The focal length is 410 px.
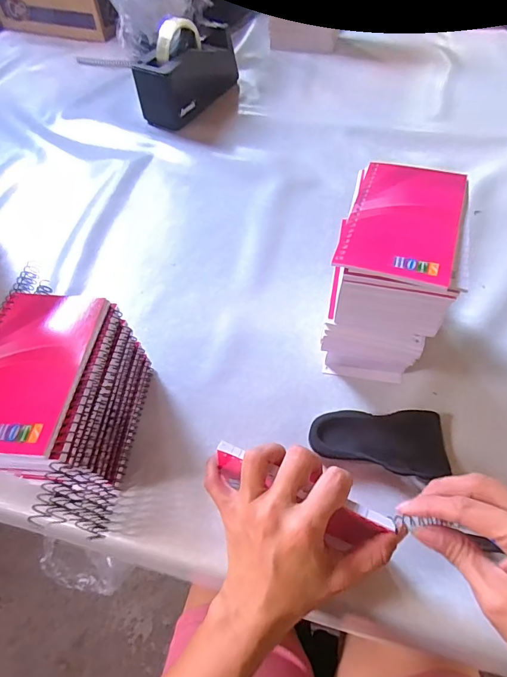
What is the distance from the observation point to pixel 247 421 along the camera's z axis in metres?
0.397

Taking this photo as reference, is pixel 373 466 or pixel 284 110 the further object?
pixel 284 110

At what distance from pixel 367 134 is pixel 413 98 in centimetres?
15.3

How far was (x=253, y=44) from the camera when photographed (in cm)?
84.3

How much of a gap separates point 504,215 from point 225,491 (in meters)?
0.494

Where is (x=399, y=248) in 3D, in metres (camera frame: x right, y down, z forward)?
(0.108, -0.066, 0.300)

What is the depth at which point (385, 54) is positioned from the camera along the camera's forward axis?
0.820m

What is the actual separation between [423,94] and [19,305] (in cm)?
75.3

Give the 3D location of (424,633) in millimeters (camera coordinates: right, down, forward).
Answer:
(129, 221, 307)

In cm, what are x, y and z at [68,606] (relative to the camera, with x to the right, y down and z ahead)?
(-44.4, 64.3, 98.0)

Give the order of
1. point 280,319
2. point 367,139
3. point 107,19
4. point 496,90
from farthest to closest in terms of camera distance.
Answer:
point 107,19 > point 496,90 > point 367,139 > point 280,319

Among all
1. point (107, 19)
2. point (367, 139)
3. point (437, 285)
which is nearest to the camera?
point (437, 285)

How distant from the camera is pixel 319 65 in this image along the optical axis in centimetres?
78.4

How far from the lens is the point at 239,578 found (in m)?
0.276

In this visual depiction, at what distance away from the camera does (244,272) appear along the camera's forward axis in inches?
20.03

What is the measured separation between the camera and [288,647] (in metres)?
0.452

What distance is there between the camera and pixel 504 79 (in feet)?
2.410

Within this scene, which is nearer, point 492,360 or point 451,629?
point 451,629

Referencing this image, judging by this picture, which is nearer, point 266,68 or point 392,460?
point 392,460

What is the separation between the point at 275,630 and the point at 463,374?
0.945 ft

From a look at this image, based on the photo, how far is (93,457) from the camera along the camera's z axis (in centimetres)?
31.4

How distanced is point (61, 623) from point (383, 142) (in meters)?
1.223

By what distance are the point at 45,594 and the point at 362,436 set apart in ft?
3.355
